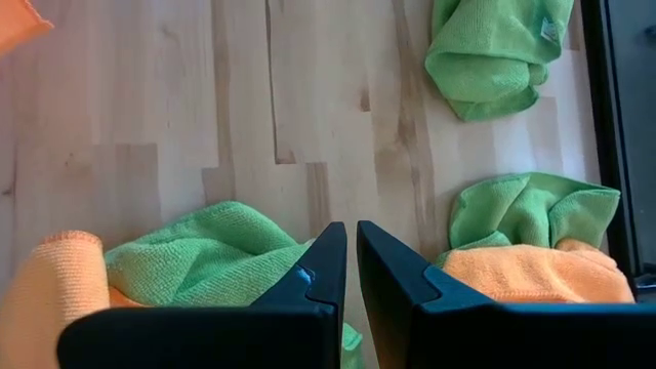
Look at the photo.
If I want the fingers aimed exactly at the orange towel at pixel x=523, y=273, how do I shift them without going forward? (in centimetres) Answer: 14.2 to the right, 10.0 down
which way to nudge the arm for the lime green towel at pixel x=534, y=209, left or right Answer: right
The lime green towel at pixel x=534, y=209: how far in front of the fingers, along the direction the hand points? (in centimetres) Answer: 19.0
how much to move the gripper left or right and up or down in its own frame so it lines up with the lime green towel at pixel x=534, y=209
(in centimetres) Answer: 18.7 to the right, 7.9 down
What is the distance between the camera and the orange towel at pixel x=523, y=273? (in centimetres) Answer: 25.6
